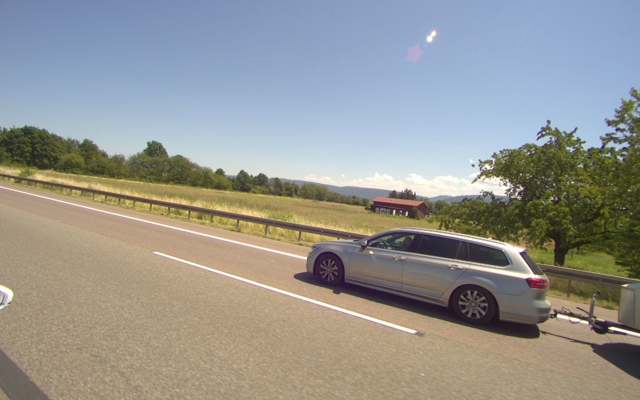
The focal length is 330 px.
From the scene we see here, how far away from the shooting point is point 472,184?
23346 millimetres

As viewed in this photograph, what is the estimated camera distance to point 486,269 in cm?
545

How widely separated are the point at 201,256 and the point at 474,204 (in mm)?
20258

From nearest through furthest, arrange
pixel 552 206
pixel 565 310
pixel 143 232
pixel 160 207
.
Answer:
pixel 565 310, pixel 143 232, pixel 552 206, pixel 160 207

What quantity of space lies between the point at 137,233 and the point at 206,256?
4.09m

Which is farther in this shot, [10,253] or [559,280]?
[10,253]

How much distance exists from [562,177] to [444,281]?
59.2ft

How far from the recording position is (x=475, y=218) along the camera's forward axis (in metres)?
19.1

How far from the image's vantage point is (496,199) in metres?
19.7

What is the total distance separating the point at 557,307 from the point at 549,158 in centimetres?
1546

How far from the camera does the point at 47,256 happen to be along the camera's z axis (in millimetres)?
6189

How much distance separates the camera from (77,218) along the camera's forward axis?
13.0m

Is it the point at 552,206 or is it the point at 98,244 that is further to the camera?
the point at 552,206

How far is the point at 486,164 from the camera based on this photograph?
19572 mm

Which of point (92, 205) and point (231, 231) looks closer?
point (231, 231)

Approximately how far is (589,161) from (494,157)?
4.80 metres

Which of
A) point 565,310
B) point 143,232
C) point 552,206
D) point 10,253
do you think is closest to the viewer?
point 565,310

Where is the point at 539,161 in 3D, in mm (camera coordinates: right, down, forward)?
(12138, -2562, 18309)

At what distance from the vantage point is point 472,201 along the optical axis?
23.1 meters

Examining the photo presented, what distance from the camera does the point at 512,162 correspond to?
18686 mm

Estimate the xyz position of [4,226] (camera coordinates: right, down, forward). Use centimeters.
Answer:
(-852, 46, 884)

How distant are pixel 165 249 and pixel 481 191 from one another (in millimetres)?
20078

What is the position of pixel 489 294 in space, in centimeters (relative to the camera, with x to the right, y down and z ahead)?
(271, 133, 532)
